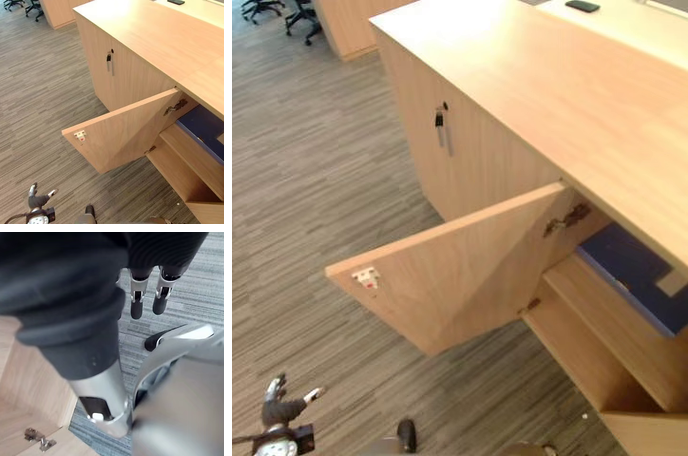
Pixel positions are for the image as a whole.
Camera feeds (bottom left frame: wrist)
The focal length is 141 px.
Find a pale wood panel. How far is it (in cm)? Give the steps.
Location: (2, 386)
Endpoints: (4, 366), (75, 403)
Apparent size = sqrt((75 - 4)**2 + (403 - 366)**2) = 80 px
Physical size ~ 35.9 cm
Depth = focal length * physical size / apparent size = 141 * 35.9 / 80 = 63.3 cm
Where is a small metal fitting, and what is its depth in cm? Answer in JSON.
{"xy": [35, 437], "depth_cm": 45.1}
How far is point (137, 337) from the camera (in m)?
0.60
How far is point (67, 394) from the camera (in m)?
0.57
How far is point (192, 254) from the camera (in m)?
0.07
